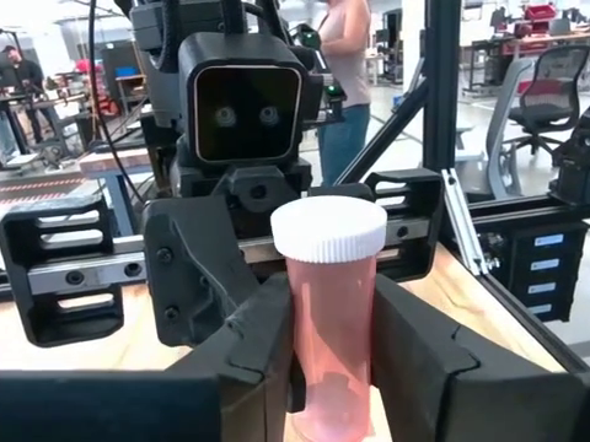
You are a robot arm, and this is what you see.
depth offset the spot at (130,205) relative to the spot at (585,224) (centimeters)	102.4
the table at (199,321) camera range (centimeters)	15.1
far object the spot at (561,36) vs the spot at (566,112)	spot at (561,36)
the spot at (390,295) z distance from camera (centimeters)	9.0
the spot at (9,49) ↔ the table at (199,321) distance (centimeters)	585.1
